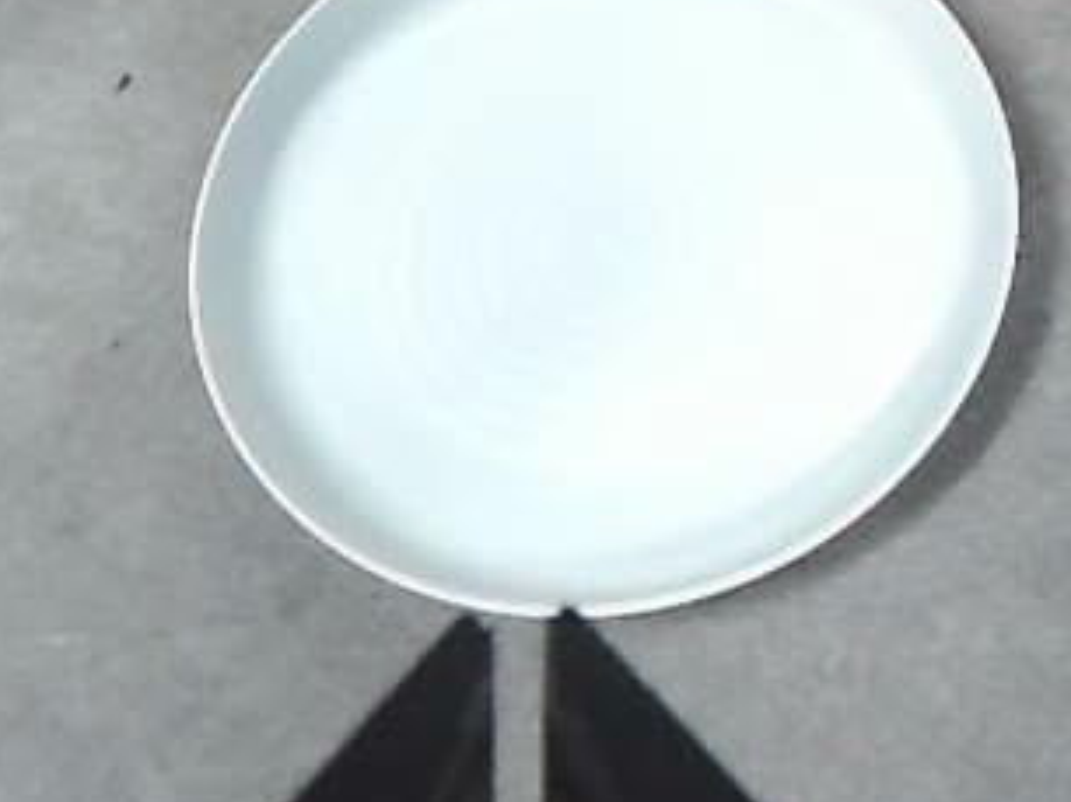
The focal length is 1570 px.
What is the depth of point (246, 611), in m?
0.348
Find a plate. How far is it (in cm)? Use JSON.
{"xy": [603, 253], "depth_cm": 36.3}
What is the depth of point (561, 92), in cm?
38.5
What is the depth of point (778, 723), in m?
0.314
